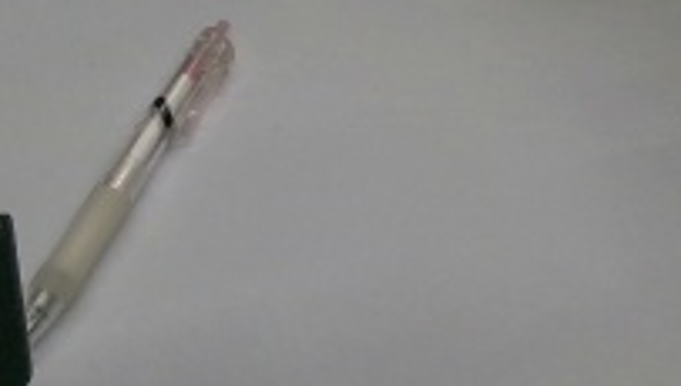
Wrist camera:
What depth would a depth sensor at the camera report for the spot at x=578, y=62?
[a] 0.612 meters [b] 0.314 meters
b

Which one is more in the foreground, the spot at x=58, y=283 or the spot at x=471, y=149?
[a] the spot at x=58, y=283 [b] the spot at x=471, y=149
a

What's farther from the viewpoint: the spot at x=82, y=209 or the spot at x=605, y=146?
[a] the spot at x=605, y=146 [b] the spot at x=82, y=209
a

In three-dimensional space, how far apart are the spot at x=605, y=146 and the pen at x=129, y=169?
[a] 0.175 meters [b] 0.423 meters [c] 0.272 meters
a

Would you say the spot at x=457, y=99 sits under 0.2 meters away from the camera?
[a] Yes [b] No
b

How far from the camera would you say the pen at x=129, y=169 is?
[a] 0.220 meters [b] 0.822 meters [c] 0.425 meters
a

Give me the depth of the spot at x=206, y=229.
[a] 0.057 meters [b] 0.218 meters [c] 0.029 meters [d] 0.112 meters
b

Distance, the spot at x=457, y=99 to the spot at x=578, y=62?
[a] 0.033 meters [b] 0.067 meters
b

